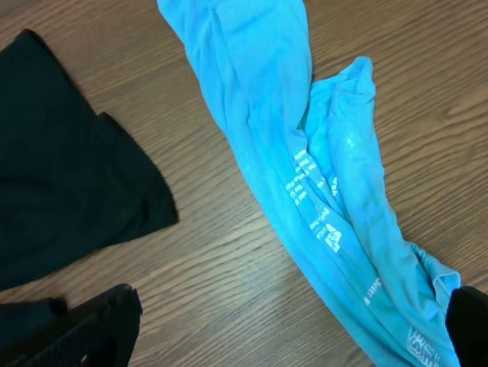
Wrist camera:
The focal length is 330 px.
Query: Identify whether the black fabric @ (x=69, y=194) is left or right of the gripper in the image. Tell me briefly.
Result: From what I can see, left.
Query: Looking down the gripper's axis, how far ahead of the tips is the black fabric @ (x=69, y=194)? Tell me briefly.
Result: Roughly 251mm.
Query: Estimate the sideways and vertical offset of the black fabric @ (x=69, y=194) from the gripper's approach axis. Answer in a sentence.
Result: Move the gripper 249mm left and 93mm down.
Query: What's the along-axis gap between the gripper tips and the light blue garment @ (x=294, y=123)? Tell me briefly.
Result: 274mm forward.
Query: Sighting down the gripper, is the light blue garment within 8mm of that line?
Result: no
